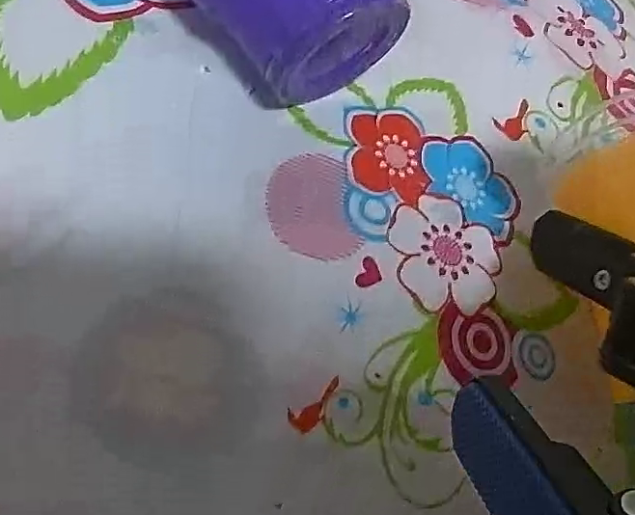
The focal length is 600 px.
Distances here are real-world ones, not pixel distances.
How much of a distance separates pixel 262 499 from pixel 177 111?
12.0cm

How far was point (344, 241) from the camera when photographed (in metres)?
0.178

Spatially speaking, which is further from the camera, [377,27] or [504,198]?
[504,198]

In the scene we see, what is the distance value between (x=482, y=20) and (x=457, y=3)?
0.015 m

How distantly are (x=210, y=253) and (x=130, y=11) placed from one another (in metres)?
0.105

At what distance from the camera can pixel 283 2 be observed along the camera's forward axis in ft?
0.527

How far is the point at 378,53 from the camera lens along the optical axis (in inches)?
7.86

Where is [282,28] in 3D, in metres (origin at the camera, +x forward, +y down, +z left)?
(0.163, -0.066, 0.009)

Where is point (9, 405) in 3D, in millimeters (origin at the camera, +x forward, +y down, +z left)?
(125, 37, 72)

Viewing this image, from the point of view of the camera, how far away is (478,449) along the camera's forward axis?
4.25 inches

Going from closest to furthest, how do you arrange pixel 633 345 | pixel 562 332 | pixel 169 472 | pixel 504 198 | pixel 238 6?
pixel 633 345 < pixel 169 472 < pixel 238 6 < pixel 562 332 < pixel 504 198

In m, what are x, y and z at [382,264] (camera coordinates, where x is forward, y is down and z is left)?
(0.178, 0.002, -0.020)

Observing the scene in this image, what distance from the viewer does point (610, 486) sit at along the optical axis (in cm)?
16.5

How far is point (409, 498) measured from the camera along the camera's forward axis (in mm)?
146

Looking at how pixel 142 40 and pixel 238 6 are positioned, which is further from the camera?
pixel 142 40

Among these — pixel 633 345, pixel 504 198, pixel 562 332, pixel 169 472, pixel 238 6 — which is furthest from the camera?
pixel 504 198

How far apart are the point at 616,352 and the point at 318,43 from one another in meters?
0.115

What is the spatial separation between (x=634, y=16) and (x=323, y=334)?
0.332 m

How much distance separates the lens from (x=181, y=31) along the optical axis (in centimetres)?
20.1

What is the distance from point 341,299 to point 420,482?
0.056 m

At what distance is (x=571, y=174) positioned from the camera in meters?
0.173

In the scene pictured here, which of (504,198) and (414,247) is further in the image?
(504,198)

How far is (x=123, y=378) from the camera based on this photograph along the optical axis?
0.453 ft
